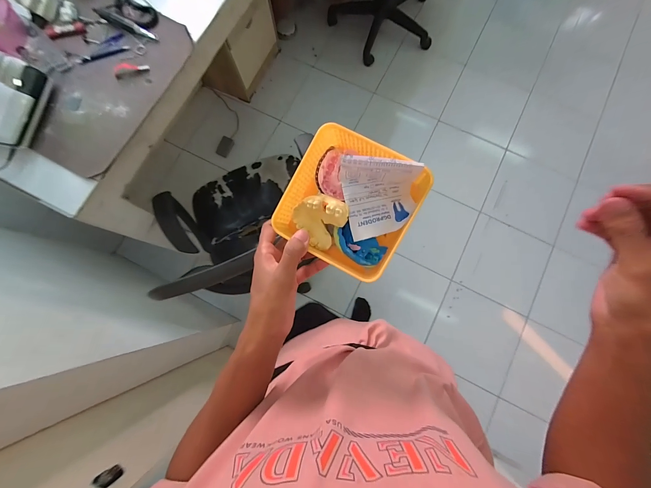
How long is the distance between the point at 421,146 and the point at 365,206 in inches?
56.13

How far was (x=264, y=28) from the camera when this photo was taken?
4.591 feet

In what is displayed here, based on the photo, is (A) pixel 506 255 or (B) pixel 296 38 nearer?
(A) pixel 506 255

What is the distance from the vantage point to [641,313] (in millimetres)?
207

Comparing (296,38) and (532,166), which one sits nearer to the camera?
(532,166)

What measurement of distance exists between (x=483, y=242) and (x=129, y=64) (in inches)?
60.86

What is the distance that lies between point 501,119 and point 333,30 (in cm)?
112.0

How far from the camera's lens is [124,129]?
0.675 metres

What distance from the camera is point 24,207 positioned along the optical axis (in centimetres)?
104.8

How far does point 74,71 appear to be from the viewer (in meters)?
0.704

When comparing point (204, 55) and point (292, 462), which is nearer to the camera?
point (292, 462)

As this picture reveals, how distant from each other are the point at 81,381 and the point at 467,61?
6.966 feet

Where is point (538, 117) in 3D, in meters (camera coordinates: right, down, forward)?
(1.263, -0.750, 1.632)

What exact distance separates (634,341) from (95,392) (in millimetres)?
811

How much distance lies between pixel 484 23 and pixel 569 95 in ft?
2.150

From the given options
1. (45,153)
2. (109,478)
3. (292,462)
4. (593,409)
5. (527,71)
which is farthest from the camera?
(527,71)

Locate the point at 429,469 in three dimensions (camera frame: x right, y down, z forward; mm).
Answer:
(76, 164, 199)

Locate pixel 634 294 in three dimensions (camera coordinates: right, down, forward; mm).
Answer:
(235, 39, 209)

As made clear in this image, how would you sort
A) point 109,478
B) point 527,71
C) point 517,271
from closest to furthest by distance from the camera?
point 109,478, point 517,271, point 527,71

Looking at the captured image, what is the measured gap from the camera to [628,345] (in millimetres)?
219

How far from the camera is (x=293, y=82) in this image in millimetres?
1611

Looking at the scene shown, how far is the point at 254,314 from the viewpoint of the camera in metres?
0.285

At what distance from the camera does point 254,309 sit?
0.285 meters
